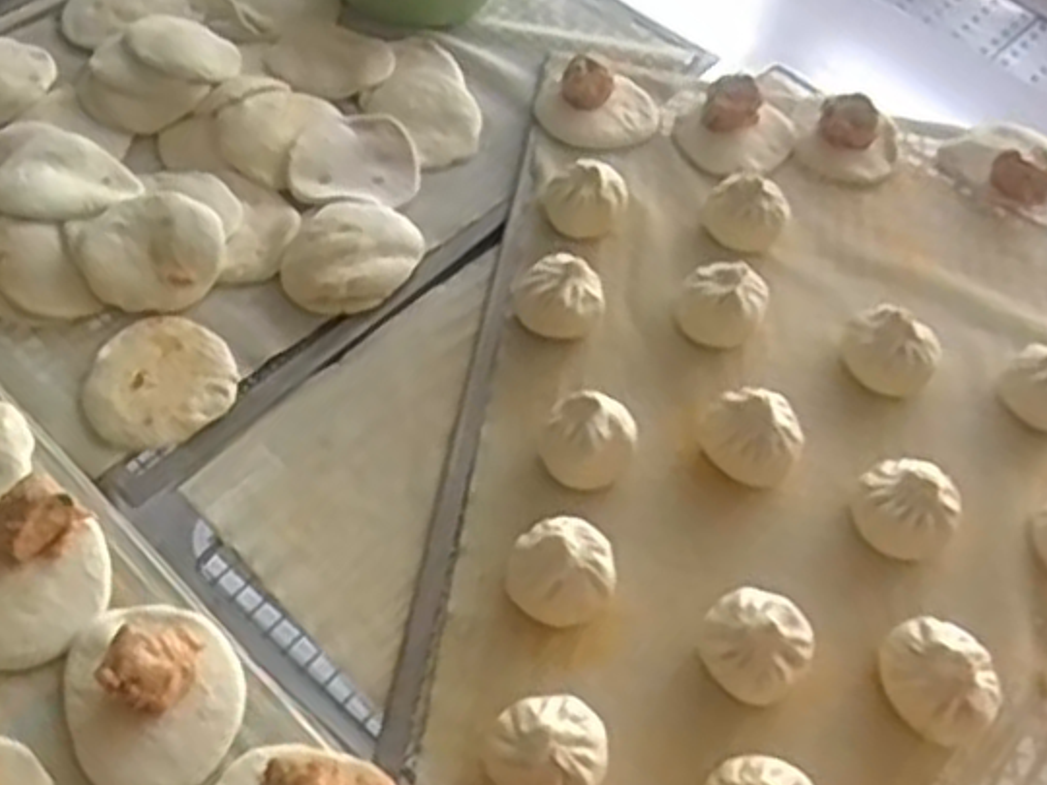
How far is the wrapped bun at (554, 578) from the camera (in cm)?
65.0
